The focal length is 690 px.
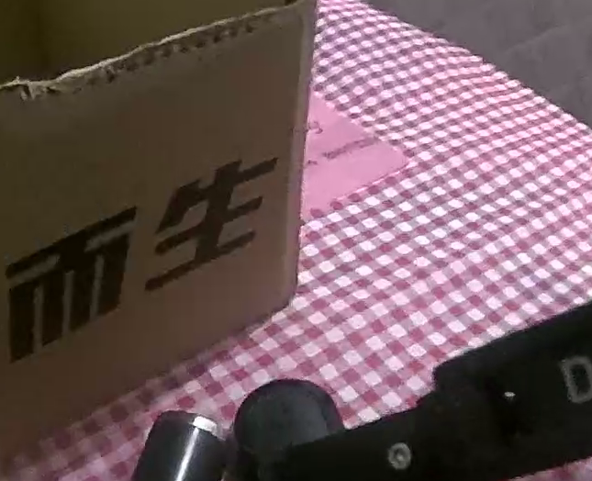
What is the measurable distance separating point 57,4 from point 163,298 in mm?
192

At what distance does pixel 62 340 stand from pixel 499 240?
0.168 m

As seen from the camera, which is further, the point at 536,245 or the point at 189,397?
the point at 536,245

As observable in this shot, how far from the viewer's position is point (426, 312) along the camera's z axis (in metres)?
0.230

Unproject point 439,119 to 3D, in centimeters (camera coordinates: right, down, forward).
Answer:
(6.8, -5.9, 32.2)

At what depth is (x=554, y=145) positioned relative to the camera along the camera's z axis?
31.3 cm

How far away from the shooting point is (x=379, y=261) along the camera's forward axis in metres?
0.247

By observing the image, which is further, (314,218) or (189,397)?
(314,218)

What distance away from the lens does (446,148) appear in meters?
0.302

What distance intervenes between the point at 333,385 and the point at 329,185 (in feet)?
0.322

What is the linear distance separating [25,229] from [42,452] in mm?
80

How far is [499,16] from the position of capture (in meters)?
0.677

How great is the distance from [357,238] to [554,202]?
0.303 feet

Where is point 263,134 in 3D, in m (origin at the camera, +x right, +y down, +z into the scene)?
(-0.008, -0.026, 0.169)

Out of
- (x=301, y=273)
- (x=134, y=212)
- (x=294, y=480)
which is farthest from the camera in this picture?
(x=301, y=273)

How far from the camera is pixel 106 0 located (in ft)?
0.821

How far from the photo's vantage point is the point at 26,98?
121 mm

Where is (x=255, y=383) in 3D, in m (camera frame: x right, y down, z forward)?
(-0.012, 0.043, 0.206)

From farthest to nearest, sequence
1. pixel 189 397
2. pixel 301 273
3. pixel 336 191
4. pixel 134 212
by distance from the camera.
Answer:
pixel 336 191, pixel 301 273, pixel 189 397, pixel 134 212

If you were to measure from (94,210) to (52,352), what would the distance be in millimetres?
43

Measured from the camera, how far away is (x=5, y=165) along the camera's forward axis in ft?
0.417

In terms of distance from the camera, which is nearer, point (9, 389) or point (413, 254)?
point (9, 389)

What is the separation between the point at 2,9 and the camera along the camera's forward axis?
12.34 inches
